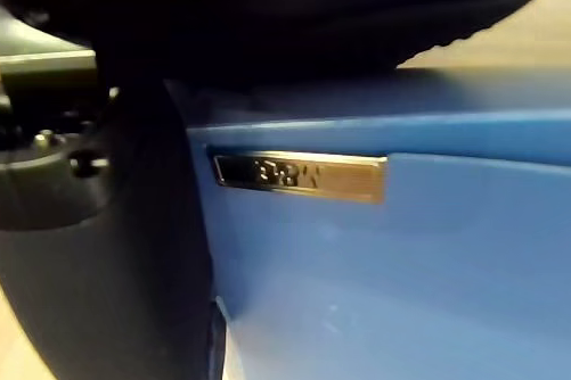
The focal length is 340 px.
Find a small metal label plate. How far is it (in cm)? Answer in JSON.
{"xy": [300, 176], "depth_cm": 6.3}
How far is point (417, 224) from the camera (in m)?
0.059
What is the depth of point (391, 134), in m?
0.055
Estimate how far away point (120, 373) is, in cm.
6.7
